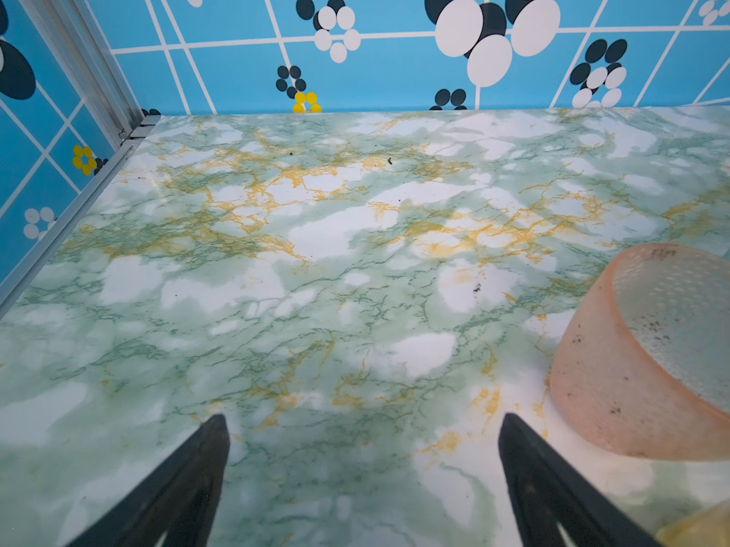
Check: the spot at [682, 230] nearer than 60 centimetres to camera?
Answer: yes
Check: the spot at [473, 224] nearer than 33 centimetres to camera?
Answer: yes
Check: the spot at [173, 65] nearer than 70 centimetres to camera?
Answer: yes
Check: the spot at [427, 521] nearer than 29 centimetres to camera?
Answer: yes
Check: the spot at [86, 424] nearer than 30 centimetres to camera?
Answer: yes
